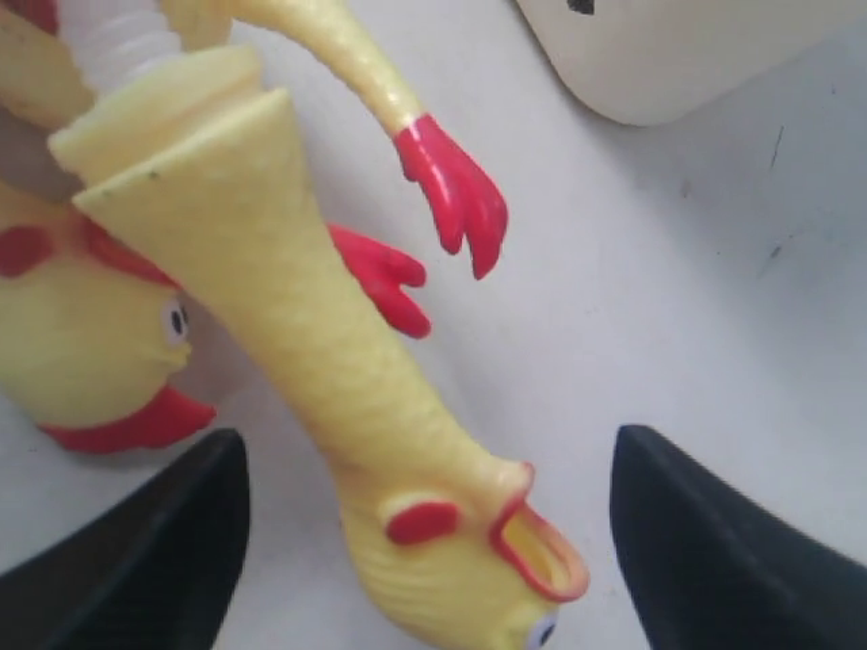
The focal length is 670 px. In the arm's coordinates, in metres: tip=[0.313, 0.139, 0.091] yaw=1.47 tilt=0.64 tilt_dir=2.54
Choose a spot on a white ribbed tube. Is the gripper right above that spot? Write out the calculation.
White ribbed tube: pixel (115, 39)
Spot straight below the gripper: (400, 467)
Gap right in the image ~ -0.057 m
Gap up in the image ~ 0.067 m
Image right, in the arm's axes = (cos(yaw), sin(yaw)) = (cos(1.47), sin(1.47)) = (0.101, 0.995)
Image up, in the arm's axes = (-sin(yaw), cos(yaw)) = (-0.995, 0.101)
Move = gap right * image right + gap up * image up = -0.057 * (0.101, 0.995) + 0.067 * (-0.995, 0.101) = (-0.072, -0.050) m
Target = tip + move = (0.313, 0.139) + (-0.072, -0.050) = (0.241, 0.089) m
Length of the move = sqrt((-0.072)**2 + (-0.050)**2) = 0.088 m
Lined up (within 0.02 m)? 0.088 >= 0.02, so no
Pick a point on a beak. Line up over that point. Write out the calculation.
Beak: pixel (529, 542)
Spot straight below the gripper: (400, 467)
Gap right in the image ~ 0.032 m
Gap up in the image ~ -0.016 m
Image right, in the arm's axes = (cos(yaw), sin(yaw)) = (cos(1.47), sin(1.47)) = (0.101, 0.995)
Image up, in the arm's axes = (-sin(yaw), cos(yaw)) = (-0.995, 0.101)
Move = gap right * image right + gap up * image up = 0.032 * (0.101, 0.995) + (-0.016) * (-0.995, 0.101) = (0.019, 0.030) m
Target = tip + move = (0.313, 0.139) + (0.019, 0.030) = (0.332, 0.169) m
Length of the move = sqrt(0.019**2 + 0.030**2) = 0.036 m
Lined up to begin with (within 0.02 m)? 0.036 >= 0.02, so no
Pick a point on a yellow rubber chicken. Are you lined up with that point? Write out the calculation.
Yellow rubber chicken: pixel (187, 159)
Spot straight below the gripper: (400, 467)
Gap right in the image ~ -0.045 m
Gap up in the image ~ 0.048 m
Image right, in the arm's axes = (cos(yaw), sin(yaw)) = (cos(1.47), sin(1.47)) = (0.101, 0.995)
Image up, in the arm's axes = (-sin(yaw), cos(yaw)) = (-0.995, 0.101)
Move = gap right * image right + gap up * image up = -0.045 * (0.101, 0.995) + 0.048 * (-0.995, 0.101) = (-0.052, -0.040) m
Target = tip + move = (0.313, 0.139) + (-0.052, -0.040) = (0.261, 0.099) m
Length of the move = sqrt((-0.052)**2 + (-0.040)**2) = 0.066 m
Lined up (within 0.02 m)? 0.066 >= 0.02, so no
